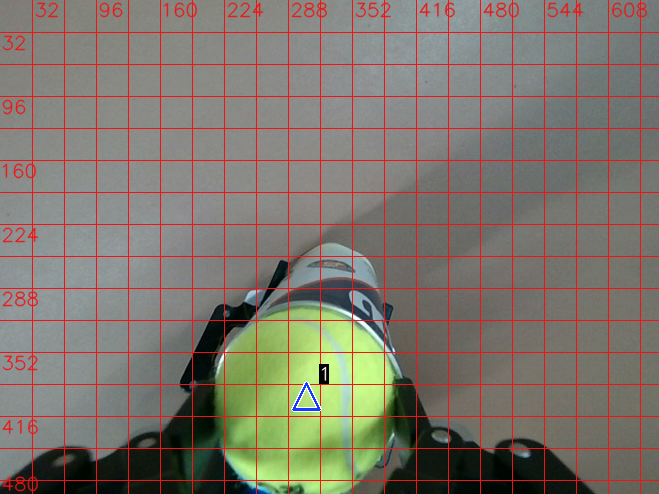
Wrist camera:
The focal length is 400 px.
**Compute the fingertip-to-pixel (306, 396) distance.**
roughly 0.036 m

